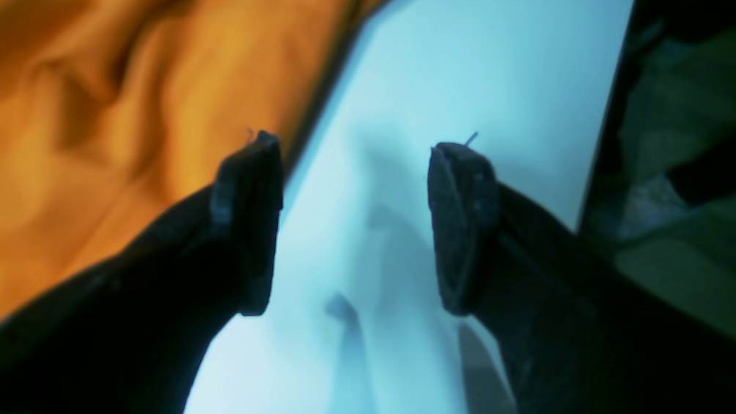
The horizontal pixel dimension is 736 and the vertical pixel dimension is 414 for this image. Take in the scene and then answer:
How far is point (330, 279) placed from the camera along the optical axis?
0.168 m

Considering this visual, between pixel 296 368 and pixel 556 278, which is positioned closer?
pixel 556 278

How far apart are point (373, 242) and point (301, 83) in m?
0.082

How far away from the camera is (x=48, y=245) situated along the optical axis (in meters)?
0.168

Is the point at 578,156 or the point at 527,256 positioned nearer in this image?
the point at 527,256

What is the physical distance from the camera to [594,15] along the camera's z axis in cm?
21.0

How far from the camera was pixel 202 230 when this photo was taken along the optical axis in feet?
0.247

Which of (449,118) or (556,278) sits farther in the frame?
(449,118)

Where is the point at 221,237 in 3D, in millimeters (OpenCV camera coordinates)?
(-27, 6, 74)

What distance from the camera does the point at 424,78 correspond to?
0.636 feet

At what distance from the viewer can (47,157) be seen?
0.172m

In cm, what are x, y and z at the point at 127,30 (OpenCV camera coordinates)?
(-12.0, -8.8, 19.3)

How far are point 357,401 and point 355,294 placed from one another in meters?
0.041

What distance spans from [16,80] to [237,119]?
110 mm

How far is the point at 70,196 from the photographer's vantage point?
17.1cm

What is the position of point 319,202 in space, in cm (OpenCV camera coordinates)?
(-2.1, -0.2, 17.7)

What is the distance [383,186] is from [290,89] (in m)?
0.064

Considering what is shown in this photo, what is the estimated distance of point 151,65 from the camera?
7.59 inches

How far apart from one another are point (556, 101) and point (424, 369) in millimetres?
141

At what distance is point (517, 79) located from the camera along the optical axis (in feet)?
0.649
